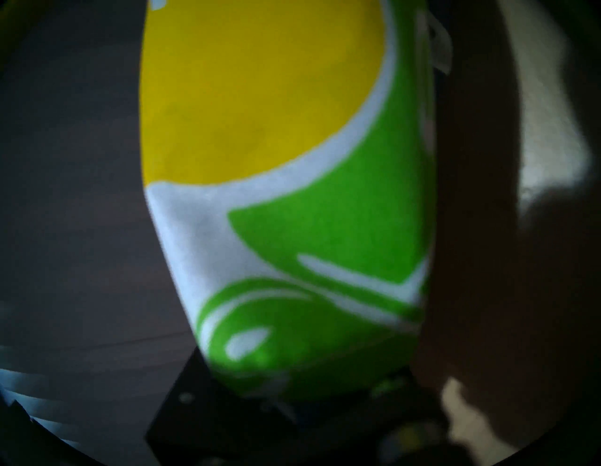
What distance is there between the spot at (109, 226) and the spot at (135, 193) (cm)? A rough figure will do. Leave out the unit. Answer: 14
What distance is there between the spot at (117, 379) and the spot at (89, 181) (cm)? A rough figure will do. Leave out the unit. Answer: 85
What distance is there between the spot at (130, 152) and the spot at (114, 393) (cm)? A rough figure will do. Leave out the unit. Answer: 105
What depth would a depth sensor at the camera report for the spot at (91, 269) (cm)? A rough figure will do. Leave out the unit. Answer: 67
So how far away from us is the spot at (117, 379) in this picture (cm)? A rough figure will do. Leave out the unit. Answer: 82
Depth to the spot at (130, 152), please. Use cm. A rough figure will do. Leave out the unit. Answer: 61
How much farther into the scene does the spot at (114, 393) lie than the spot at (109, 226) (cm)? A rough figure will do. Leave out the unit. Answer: 17
